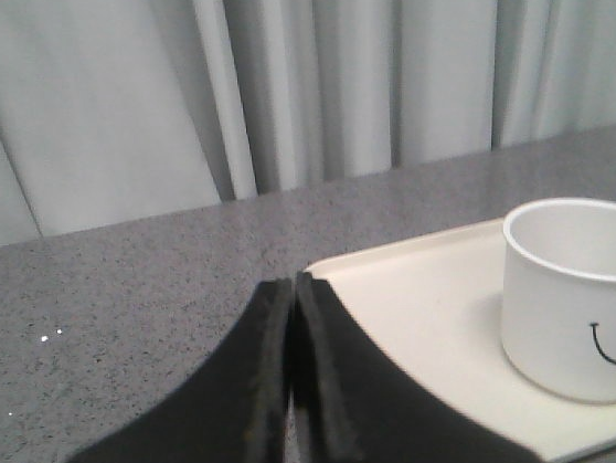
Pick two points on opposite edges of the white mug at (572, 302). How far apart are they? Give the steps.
Physical size ≈ 12.2 cm
Endpoints: (572, 198), (572, 398)
Size in the image = 398 - 198 = 200 px
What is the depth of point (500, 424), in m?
0.308
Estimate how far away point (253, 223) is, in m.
0.558
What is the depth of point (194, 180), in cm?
59.9
